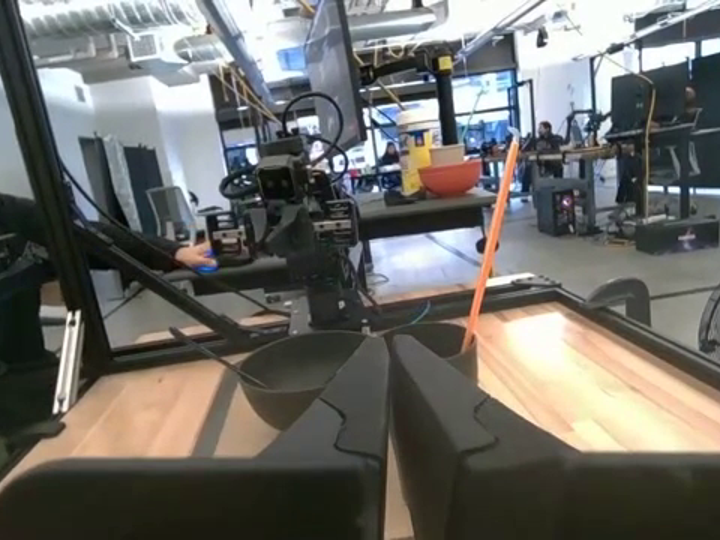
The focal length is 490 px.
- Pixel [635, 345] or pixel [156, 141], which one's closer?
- pixel [635, 345]
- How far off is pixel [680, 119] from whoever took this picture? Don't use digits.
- four hundred twenty-seven centimetres
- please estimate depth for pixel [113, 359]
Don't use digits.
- seventy-five centimetres
